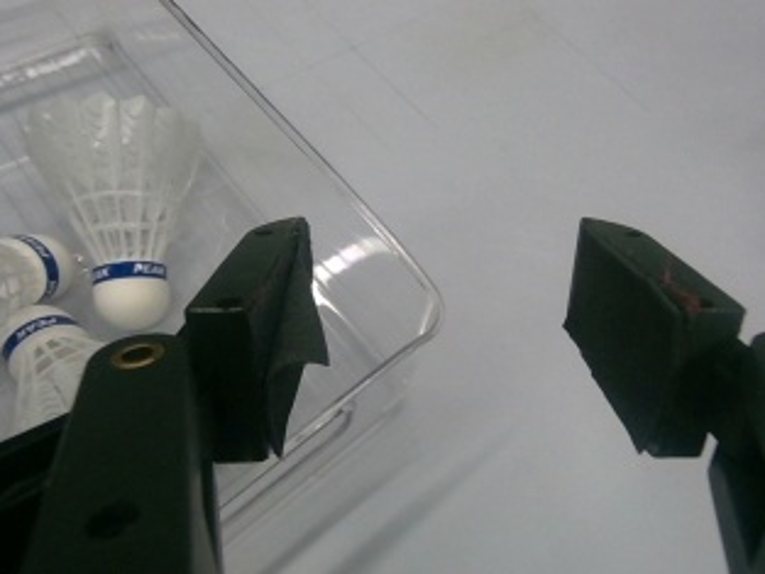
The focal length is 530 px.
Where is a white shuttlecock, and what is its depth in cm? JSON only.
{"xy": [111, 147], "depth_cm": 18.5}
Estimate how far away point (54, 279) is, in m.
0.193
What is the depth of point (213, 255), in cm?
23.3
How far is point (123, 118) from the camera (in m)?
0.186
